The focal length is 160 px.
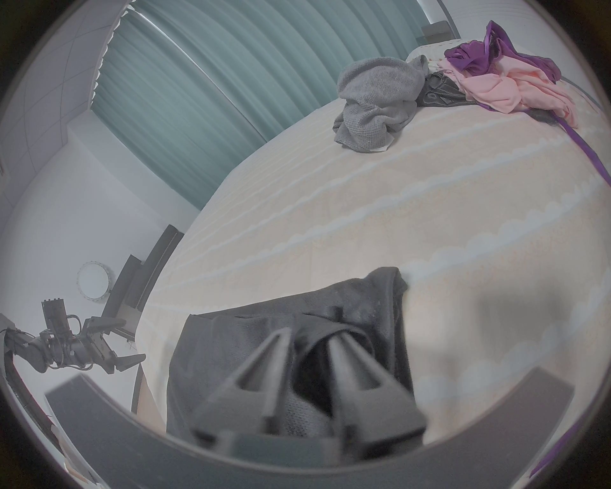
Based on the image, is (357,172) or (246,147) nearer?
(357,172)

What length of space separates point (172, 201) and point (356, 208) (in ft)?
9.042

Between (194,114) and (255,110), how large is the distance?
2.218 feet

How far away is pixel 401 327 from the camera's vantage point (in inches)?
3.49

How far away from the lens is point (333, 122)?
1.460 ft

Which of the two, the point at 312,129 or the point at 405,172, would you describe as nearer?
the point at 405,172

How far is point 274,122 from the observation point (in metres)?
1.241

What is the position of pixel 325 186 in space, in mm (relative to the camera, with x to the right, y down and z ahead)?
(29, -85, 231)

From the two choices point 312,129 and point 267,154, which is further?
point 267,154

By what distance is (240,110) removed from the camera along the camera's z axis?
1.154 m

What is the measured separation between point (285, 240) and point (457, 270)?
0.179 m

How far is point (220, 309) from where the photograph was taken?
8.31 inches

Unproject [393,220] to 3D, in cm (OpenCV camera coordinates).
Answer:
(7.8, -2.1, 13.5)

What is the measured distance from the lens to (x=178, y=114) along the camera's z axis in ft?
3.749

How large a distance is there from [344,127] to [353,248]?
0.232m

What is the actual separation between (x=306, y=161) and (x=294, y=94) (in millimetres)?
1228

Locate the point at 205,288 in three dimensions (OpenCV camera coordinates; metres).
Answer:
(-0.191, 0.083, 0.280)

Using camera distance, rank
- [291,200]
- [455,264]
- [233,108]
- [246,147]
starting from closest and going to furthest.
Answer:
[455,264] < [291,200] < [233,108] < [246,147]

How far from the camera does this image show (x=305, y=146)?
41.9 centimetres

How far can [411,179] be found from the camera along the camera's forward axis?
0.481ft

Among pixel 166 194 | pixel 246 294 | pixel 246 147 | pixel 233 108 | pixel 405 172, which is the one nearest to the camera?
pixel 405 172

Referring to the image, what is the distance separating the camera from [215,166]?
5.522 ft

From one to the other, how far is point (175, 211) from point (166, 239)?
433mm
